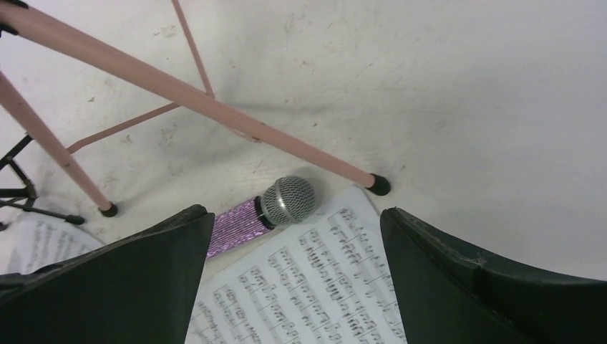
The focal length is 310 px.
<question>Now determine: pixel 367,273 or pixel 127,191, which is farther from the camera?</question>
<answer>Pixel 127,191 is the more distant one.</answer>
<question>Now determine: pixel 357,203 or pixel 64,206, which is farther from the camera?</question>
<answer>Pixel 64,206 is the more distant one.</answer>
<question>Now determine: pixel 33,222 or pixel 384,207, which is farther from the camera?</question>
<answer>Pixel 33,222 is the more distant one.</answer>
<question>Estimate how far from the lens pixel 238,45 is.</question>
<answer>About 388 mm from the camera.</answer>
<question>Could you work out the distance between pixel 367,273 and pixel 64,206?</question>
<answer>Looks like 450 mm.</answer>
